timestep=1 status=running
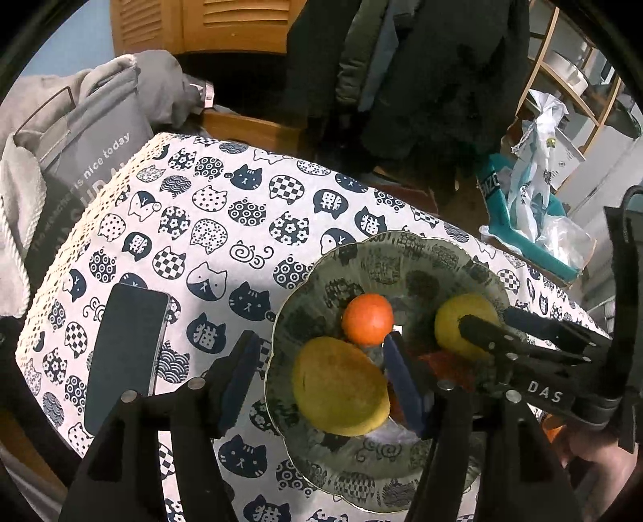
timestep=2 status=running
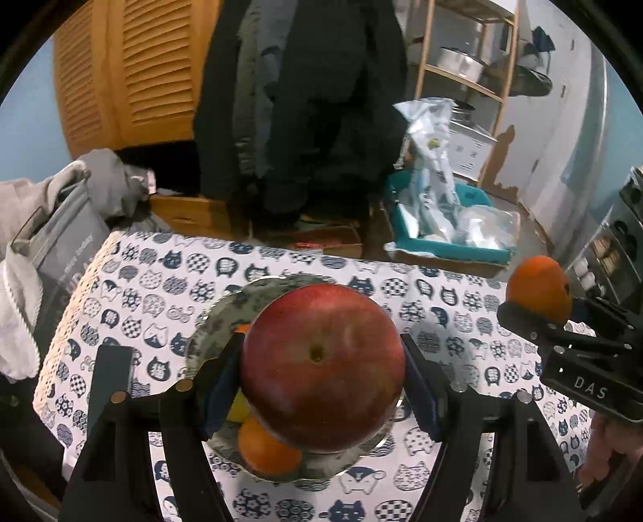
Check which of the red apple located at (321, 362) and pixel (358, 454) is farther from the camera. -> pixel (358, 454)
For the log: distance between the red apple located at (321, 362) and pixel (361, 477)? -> approx. 236 mm
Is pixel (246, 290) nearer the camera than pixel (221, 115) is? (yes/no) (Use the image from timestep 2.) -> yes
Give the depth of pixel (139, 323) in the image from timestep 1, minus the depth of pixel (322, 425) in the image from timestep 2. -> 109 mm
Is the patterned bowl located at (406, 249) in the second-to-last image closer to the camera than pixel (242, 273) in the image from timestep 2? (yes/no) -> yes
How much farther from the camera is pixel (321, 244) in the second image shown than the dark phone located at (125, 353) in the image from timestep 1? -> 615 mm
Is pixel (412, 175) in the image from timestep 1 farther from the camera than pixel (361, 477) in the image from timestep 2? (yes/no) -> yes
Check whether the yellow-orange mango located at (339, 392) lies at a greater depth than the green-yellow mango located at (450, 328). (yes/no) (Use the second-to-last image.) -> no
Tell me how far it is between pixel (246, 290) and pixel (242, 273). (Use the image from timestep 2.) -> approx. 28 mm
